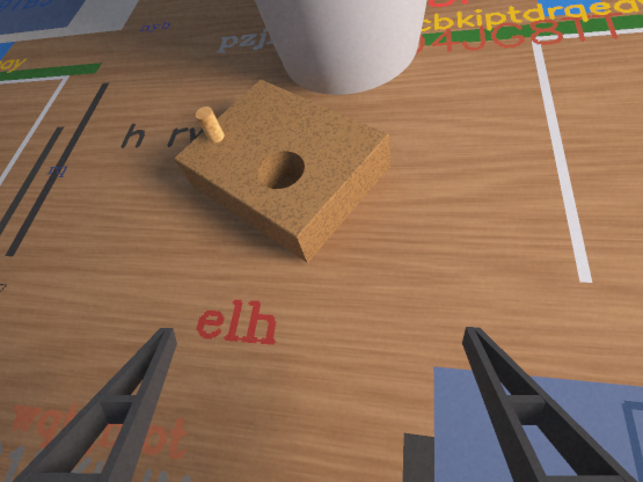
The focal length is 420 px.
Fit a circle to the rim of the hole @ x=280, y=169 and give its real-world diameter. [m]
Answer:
~0.020 m
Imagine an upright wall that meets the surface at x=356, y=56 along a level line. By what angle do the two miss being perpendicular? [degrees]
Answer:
~83°
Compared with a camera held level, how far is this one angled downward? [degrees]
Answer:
~58°
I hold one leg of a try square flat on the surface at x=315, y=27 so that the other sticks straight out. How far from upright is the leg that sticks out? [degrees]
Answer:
~85°
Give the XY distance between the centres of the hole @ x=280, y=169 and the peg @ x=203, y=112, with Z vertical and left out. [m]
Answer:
~0.040 m
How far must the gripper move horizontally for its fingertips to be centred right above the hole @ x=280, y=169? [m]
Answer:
~0.087 m
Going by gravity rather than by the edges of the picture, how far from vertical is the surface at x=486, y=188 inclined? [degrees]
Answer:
~90°
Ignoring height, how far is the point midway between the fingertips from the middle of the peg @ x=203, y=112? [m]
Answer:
~0.121 m
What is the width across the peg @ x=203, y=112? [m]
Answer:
~0.007 m
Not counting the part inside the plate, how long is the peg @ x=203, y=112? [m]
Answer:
~0.015 m
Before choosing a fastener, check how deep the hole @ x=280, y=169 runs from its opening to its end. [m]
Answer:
~0.018 m
